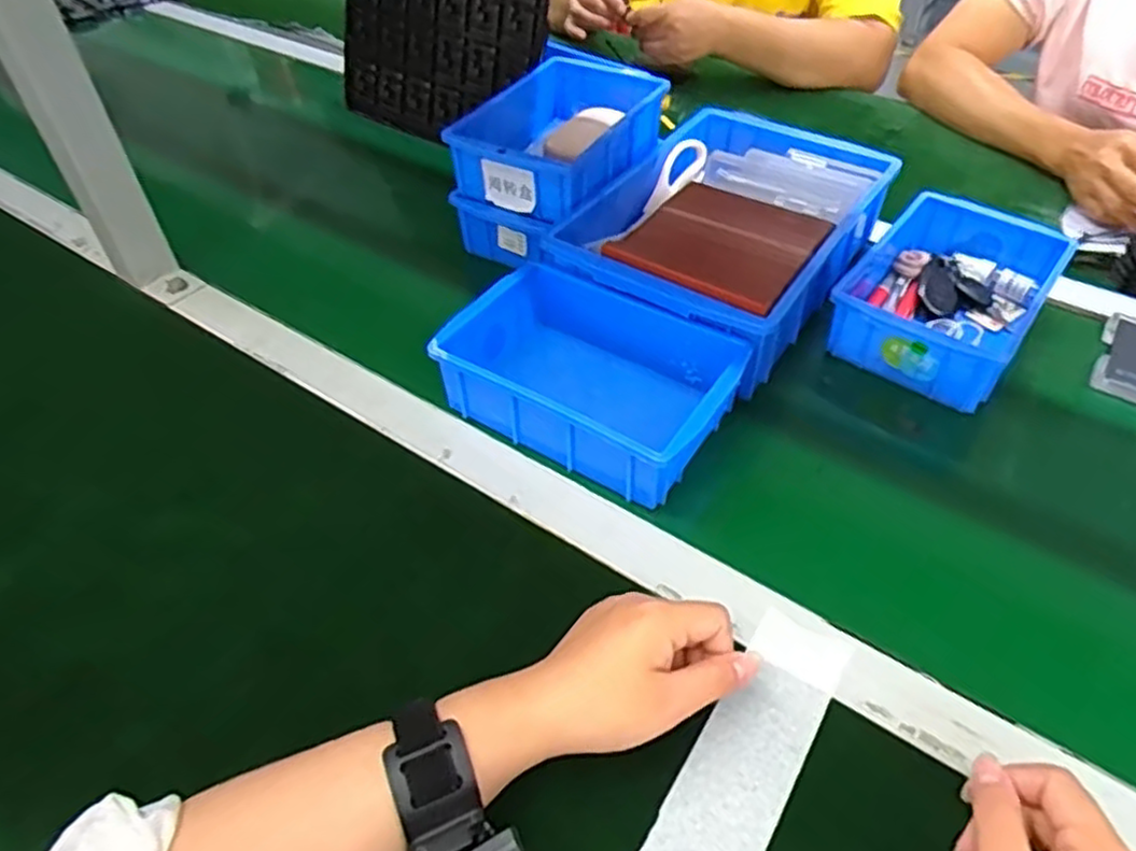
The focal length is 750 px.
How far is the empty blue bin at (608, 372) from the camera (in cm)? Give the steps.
Edges: (459, 311), (710, 435)
Real span ≈ 20.5 cm
Span in the image = √((710 − 459)² + (435 − 311)²) = 280 px
Depth = focal length × real span / span in the image = 750 × 20.5 / 280 = 54.9 cm
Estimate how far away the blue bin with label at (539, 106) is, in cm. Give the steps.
Edges: (469, 199), (646, 73)
Real span ≈ 20.4 cm
Span in the image = √((646 − 469)² + (199 − 73)²) = 217 px
Depth = focal length × real span / span in the image = 750 × 20.4 / 217 = 70.5 cm
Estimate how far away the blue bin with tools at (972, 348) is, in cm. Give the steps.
Edges: (990, 207), (888, 380)
Real span ≈ 16.8 cm
Span in the image = √((990 − 888)² + (380 − 207)²) = 201 px
Depth = focal length × real span / span in the image = 750 × 16.8 / 201 = 62.7 cm
